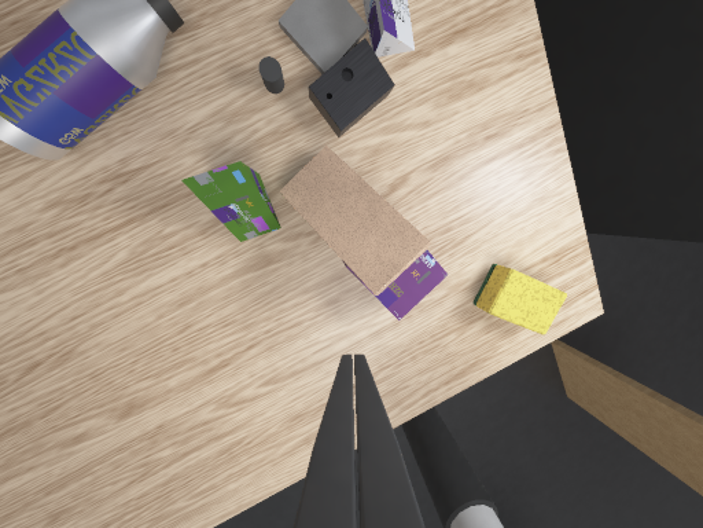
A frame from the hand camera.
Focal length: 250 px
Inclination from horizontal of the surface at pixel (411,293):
0 degrees
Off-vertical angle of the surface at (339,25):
90 degrees
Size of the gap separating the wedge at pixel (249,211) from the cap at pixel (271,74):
0.08 m
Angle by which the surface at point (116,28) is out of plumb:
55 degrees
